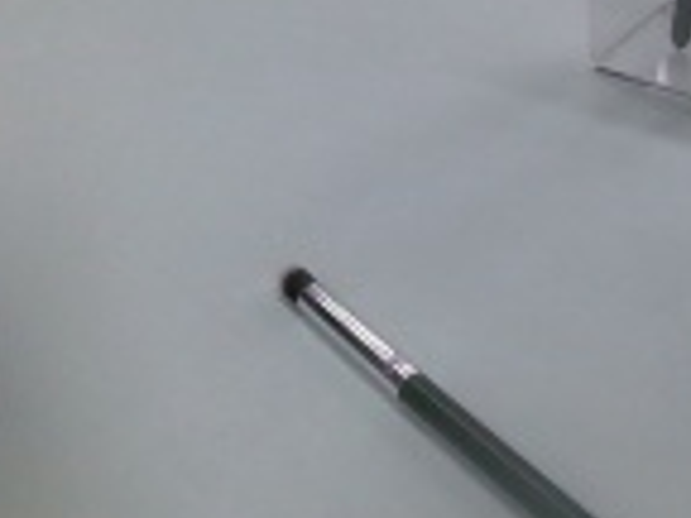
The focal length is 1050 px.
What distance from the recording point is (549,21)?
355 mm

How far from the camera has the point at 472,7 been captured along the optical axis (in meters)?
0.370

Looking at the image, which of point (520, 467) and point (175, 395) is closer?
point (520, 467)

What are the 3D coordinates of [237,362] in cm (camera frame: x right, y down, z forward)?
(-2.5, 2.4, 24.9)

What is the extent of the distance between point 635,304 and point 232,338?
0.096 metres

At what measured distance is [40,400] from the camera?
24.8 cm

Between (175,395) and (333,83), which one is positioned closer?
(175,395)

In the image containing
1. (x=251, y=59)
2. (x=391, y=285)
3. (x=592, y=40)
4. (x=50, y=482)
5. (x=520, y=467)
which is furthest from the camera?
(x=251, y=59)

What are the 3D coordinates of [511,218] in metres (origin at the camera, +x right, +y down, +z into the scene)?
(0.044, -0.011, 0.276)

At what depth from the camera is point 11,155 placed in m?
0.329

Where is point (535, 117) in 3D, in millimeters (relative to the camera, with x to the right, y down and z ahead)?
(58, -43, 311)

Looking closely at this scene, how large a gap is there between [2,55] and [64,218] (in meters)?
0.114

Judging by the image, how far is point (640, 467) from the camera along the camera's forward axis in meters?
0.212

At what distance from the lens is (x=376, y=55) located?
0.351 meters

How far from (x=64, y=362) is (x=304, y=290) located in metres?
0.060

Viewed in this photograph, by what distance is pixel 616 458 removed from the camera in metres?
0.214

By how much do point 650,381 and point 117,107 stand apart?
0.649ft

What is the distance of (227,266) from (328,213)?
1.27 inches

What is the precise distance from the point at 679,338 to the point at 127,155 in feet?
0.568

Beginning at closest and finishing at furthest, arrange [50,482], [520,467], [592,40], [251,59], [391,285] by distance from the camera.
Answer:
[520,467] → [50,482] → [391,285] → [592,40] → [251,59]

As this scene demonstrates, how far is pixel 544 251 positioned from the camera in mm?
265

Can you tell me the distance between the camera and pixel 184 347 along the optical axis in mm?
255

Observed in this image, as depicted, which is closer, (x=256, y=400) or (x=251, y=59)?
(x=256, y=400)
